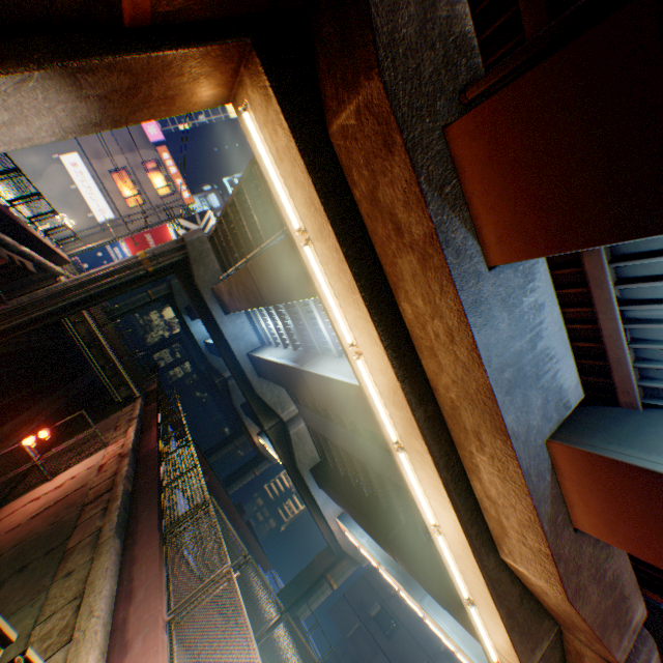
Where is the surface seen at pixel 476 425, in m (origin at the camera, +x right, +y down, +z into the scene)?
(2.59, 1.68, 5.95)

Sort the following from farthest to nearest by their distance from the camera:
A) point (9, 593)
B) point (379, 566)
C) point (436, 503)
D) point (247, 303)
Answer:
point (379, 566) → point (247, 303) → point (9, 593) → point (436, 503)

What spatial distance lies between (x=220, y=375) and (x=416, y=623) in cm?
3842

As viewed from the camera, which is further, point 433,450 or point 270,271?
point 270,271

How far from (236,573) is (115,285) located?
70.9 ft

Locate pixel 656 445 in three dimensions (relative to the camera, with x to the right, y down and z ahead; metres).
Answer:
(4.83, 1.70, 4.93)

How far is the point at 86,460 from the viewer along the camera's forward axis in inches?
609

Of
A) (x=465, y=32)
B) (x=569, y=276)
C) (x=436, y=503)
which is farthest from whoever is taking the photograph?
(x=436, y=503)

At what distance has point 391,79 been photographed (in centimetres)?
421

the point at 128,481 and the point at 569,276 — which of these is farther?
the point at 128,481

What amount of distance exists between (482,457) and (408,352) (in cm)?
242

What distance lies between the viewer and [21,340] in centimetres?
2780

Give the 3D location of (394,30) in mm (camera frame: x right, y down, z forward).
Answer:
(799, -3837, 4227)

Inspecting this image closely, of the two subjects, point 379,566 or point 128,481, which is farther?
point 379,566

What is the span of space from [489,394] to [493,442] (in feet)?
3.65

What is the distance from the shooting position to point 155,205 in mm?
33031

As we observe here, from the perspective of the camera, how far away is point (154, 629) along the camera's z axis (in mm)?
5375

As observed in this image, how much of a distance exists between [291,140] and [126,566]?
9.16 m

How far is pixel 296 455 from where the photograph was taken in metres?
27.3

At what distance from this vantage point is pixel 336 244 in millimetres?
5605

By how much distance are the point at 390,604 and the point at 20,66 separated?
154 feet

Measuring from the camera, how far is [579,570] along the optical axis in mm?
6461

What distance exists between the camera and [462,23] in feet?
15.7
